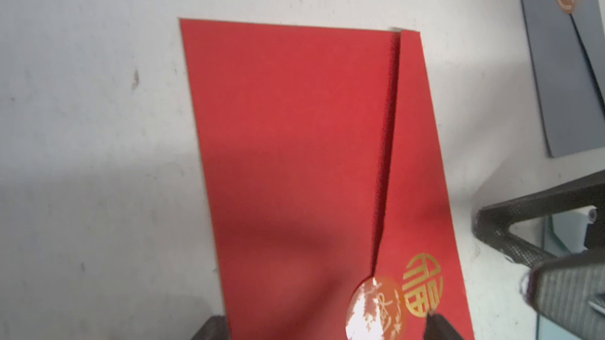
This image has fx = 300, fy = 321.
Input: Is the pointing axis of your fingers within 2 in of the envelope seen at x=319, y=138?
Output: Yes.
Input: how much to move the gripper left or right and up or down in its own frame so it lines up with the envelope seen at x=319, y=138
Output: Right 0.4 cm and up 3.5 cm.
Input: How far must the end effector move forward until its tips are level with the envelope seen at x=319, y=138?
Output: Approx. 5.2 cm.
